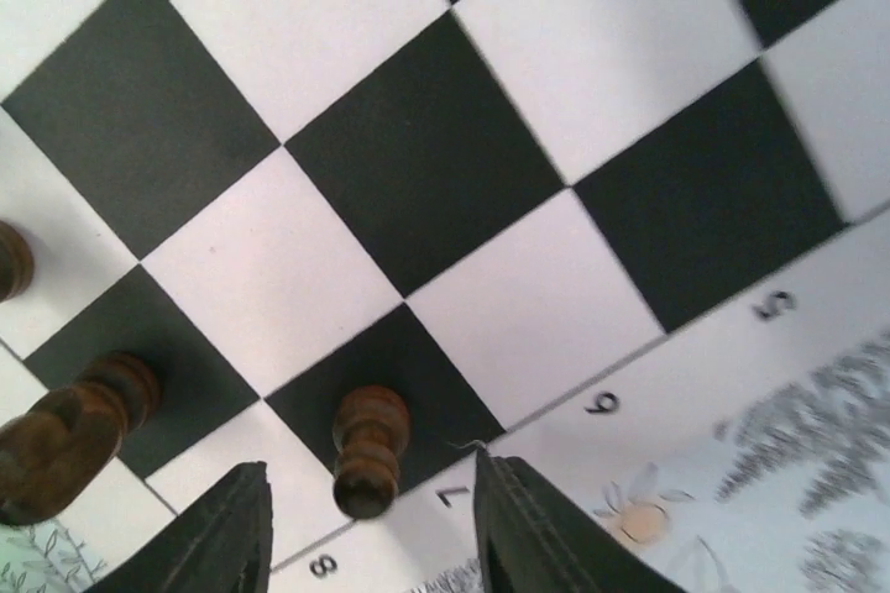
Prompt: Determine the axial distance between the fingertips and the chessboard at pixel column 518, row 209.
[a] 0.4 centimeters [b] 2.5 centimeters [c] 1.4 centimeters [d] 0.7 centimeters
Response: b

Prompt: Left or right of the claw is the chessboard?
[a] right [b] left
Response: a

Prompt: gripper cam: up or down to line up with the chessboard?
[a] up [b] down
Response: a

Prompt: Camera distance of the dark pawn at pixel column 372, row 420?
[a] 16.1 centimeters [b] 6.4 centimeters [c] 4.1 centimeters [d] 10.2 centimeters
Response: d

Prompt: Work out how much the end effector should move sideways and vertically to point at the dark pawn at pixel column 372, row 420.
Response: left 0.2 centimeters, up 0.7 centimeters

